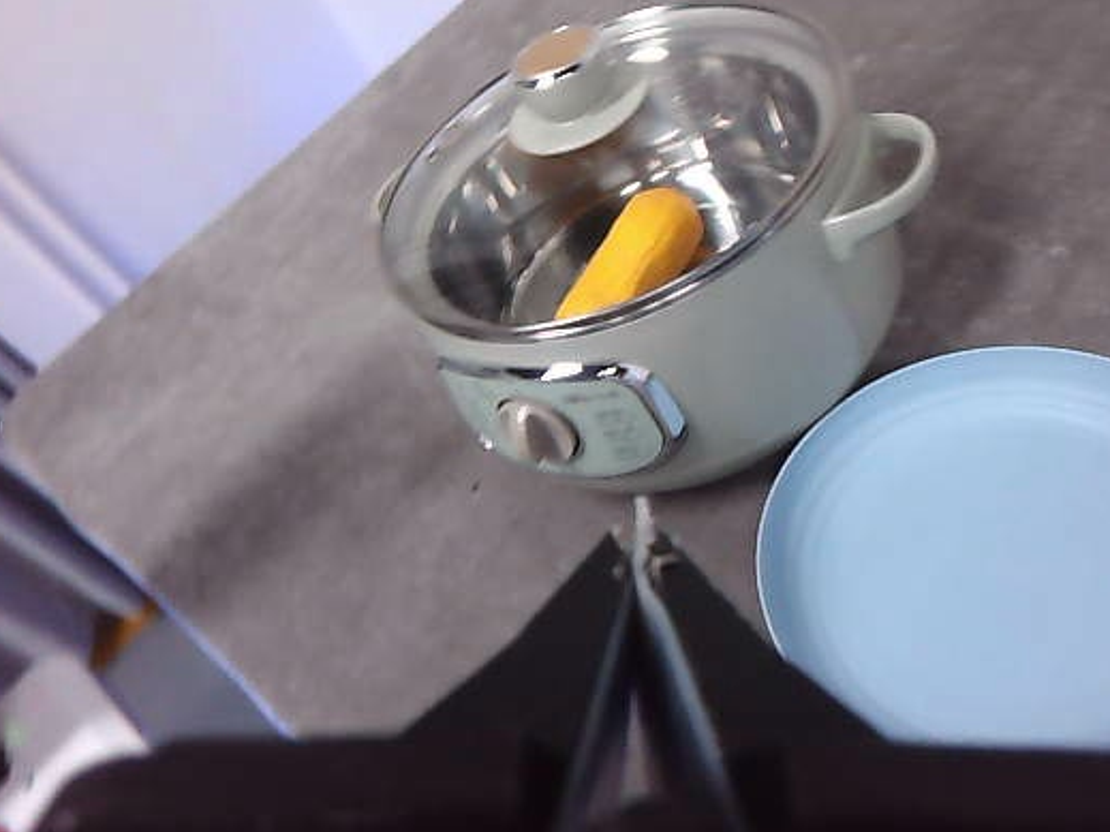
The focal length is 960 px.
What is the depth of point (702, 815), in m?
0.08
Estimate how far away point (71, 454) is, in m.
0.71
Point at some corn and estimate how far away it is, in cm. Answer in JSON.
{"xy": [651, 242], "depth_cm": 49.3}
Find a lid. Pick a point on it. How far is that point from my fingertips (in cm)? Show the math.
Where the fingertips would meet: at (636, 553), depth ≈ 13.4 cm
Lid: at (717, 103), depth ≈ 52.5 cm
Forward = object depth - fingertip depth = 52.5 - 13.4 = 39.1 cm
Right of the fingertips ≈ 4.4 cm
Down from the fingertips ≈ -16.9 cm
Straight-line distance = √(forward² + right² + down²) = √(39.1² + 4.4² + (-16.9)²) = 42.8 cm
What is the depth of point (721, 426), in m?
0.43
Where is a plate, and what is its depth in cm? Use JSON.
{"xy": [1027, 550], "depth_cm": 39.9}
